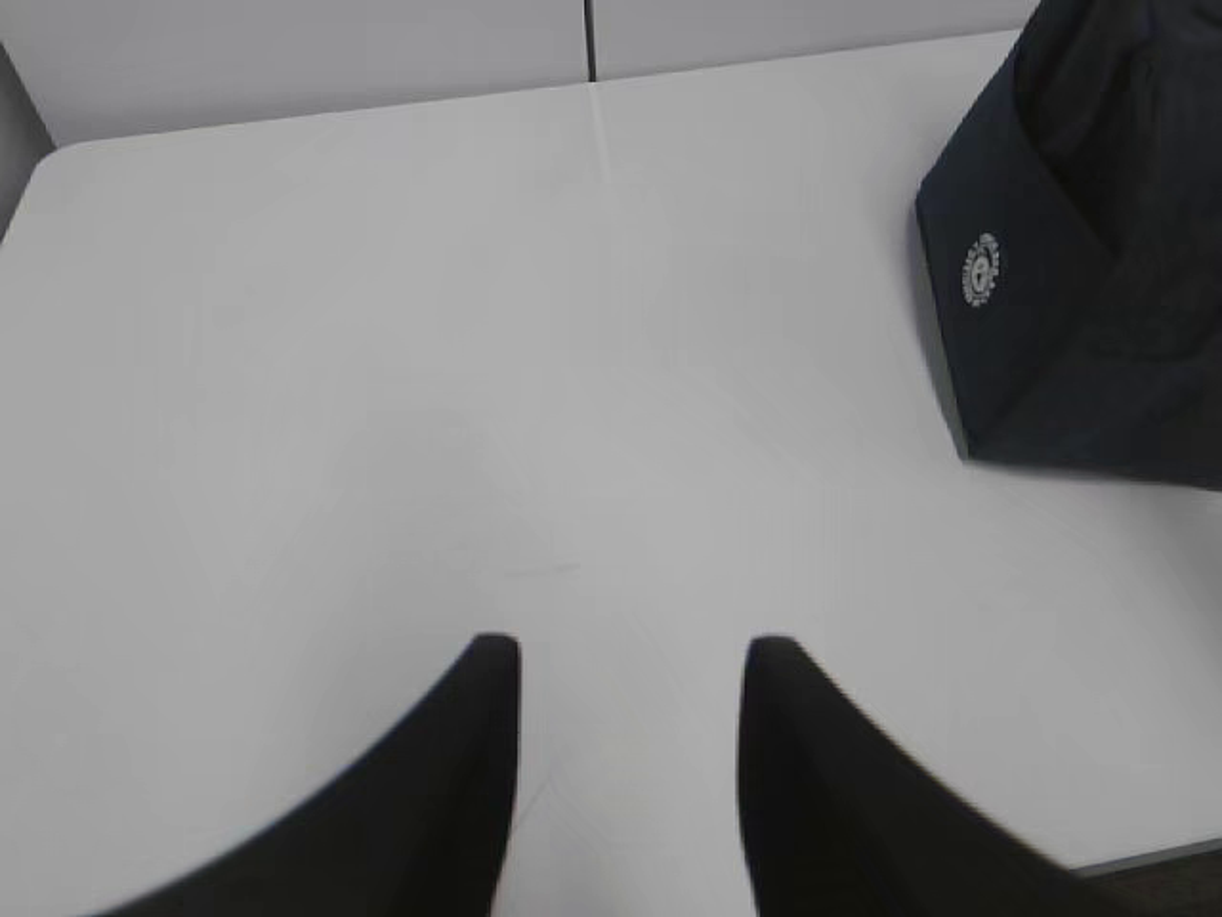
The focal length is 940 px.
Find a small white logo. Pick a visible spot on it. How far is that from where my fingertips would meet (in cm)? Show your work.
Where the fingertips would meet: at (632, 703), depth ~ 12.0 cm
Small white logo: at (982, 268), depth ~ 42.8 cm
Ahead = object depth - fingertip depth = 42.8 - 12.0 = 30.8 cm
Right of the fingertips ~ 16.6 cm
Down from the fingertips ~ -10.7 cm
Straight-line distance = sqrt(ahead**2 + right**2 + down**2) = sqrt(30.8**2 + 16.6**2 + (-10.7)**2) = 36.6 cm
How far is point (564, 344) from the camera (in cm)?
50.8
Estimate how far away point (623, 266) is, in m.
0.554
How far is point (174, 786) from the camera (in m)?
0.349
